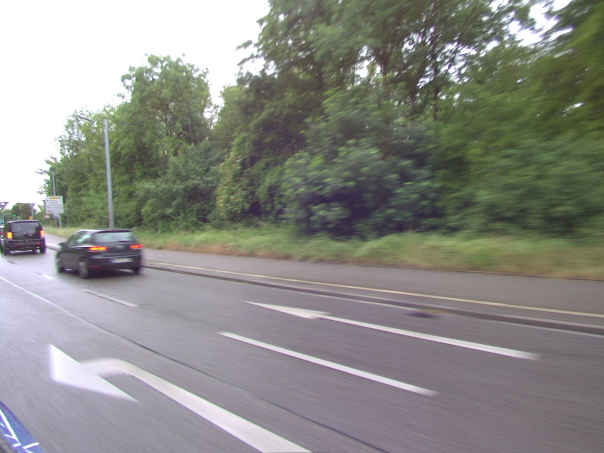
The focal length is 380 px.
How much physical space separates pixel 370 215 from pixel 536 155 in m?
5.37

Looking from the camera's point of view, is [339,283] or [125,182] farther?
[125,182]

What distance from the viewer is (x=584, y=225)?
9.35 metres

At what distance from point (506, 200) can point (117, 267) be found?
10.6 metres

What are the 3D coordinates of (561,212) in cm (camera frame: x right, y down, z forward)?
(595, -32, 868)

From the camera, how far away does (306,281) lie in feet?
30.4

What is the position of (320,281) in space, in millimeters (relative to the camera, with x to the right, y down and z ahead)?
(448, 1310, 9295)

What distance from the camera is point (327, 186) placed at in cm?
1327

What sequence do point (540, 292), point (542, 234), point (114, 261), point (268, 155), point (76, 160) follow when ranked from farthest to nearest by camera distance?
point (76, 160) > point (268, 155) > point (114, 261) > point (542, 234) > point (540, 292)

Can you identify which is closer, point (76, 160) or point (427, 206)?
point (427, 206)

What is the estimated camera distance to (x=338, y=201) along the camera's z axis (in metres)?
13.1

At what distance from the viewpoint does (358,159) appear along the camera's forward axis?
11738mm

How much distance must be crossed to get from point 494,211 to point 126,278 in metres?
11.0

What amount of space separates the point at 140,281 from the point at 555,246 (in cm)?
1069

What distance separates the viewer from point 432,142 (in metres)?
13.5

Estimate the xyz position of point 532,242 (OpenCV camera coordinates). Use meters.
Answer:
(5.58, 0.38, 9.17)

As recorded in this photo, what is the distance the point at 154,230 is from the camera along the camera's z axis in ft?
82.8

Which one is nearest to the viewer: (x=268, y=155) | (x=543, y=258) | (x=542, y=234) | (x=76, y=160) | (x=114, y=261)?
(x=543, y=258)

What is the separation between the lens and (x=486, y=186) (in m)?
11.3

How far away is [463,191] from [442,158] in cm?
272

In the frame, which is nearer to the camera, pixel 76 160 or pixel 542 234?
pixel 542 234

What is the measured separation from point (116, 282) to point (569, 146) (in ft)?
42.7

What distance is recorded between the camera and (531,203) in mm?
9510
